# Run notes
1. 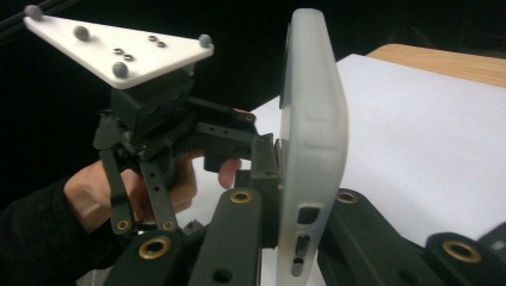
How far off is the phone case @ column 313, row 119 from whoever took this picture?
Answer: About 2.2 inches
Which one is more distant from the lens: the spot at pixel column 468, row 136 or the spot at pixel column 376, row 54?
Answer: The spot at pixel column 376, row 54
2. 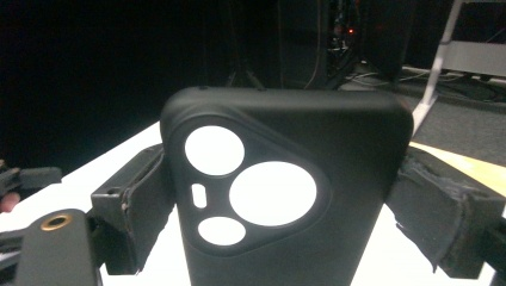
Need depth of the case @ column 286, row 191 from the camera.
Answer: About 3.2 inches
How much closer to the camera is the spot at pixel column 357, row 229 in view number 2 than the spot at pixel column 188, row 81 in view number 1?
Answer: 3.2 inches
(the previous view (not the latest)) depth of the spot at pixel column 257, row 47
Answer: About 40.4 inches
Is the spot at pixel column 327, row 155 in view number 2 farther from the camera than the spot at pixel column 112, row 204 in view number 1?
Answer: No
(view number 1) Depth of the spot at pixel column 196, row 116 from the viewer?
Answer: About 7.7 inches
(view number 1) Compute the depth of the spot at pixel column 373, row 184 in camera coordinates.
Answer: About 11.6 inches
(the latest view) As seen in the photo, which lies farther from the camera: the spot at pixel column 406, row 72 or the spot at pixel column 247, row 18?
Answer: The spot at pixel column 406, row 72
